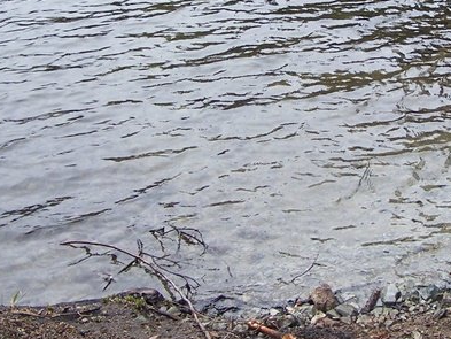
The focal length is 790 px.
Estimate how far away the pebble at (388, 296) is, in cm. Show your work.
Edge pixels: (379, 294), (401, 294)
True size ≈ 18.7 cm
Size in pixels = 401 − 379 = 22 px
Depth = focal length × true size / size in pixels = 790 × 18.7 / 22 = 671.5 cm
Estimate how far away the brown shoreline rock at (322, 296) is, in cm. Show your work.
Edge pixels: (316, 287), (331, 309)
True size ≈ 23.0 cm
Size in pixels = √((331 − 316)² + (309 − 287)²) = 27 px
Depth = focal length × true size / size in pixels = 790 × 23.0 / 27 = 673.0 cm
